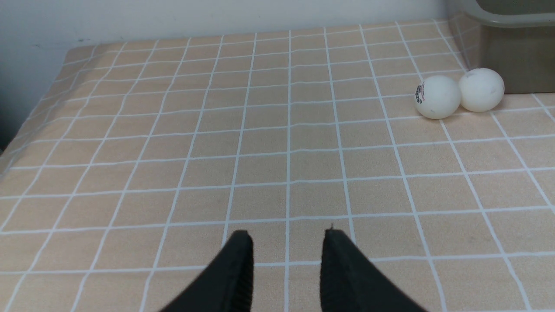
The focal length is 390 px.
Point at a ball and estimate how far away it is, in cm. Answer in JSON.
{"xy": [480, 83], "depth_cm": 34.9}
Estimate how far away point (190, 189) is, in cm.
33.7
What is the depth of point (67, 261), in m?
0.29
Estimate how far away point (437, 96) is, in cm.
34.8
